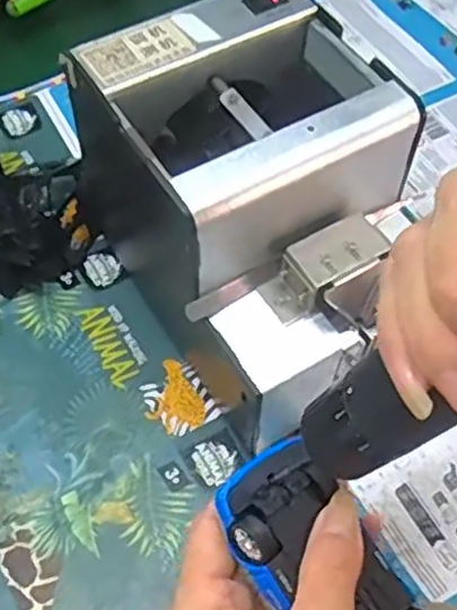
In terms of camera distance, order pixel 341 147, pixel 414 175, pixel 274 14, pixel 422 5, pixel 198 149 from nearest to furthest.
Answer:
pixel 341 147 → pixel 274 14 → pixel 198 149 → pixel 414 175 → pixel 422 5

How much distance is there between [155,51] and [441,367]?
0.220 meters

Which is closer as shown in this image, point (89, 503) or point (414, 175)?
point (89, 503)

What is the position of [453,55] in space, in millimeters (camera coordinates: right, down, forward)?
(174, -193, 560)

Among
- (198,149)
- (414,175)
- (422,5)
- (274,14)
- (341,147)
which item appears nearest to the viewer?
(341,147)

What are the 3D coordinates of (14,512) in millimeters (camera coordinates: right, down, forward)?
(-111, 107, 369)

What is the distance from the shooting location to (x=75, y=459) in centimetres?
38.4

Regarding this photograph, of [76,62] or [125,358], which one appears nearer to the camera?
[76,62]

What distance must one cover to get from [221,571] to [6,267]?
219 mm

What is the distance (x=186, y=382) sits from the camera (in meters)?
0.410

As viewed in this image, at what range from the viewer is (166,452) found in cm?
38.6

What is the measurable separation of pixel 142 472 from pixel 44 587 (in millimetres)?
73

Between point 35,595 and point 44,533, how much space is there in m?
0.030

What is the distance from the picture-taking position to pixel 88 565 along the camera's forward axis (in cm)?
35.4

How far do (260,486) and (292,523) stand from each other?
2.0cm

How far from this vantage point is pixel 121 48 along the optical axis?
1.117ft

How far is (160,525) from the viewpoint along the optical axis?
0.365 m

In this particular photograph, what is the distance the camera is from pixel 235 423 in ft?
1.281

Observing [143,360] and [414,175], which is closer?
[143,360]

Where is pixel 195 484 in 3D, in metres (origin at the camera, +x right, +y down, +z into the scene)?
(-0.017, 0.095, 0.379)

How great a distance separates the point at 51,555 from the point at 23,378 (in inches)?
4.01

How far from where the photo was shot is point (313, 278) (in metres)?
0.327

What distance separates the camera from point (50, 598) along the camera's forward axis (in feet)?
1.140
